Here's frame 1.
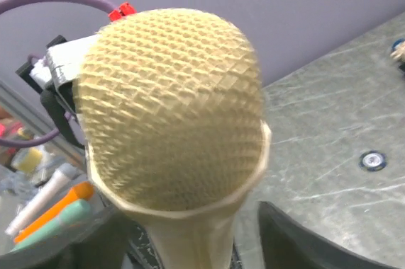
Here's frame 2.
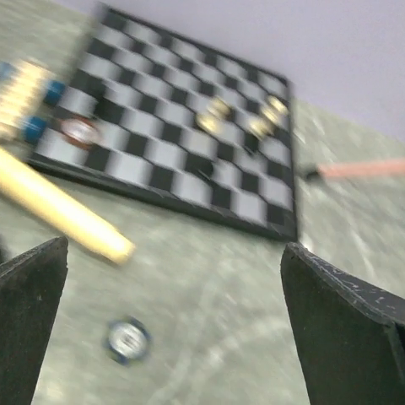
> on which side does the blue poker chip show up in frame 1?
right
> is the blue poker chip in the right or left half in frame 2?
left
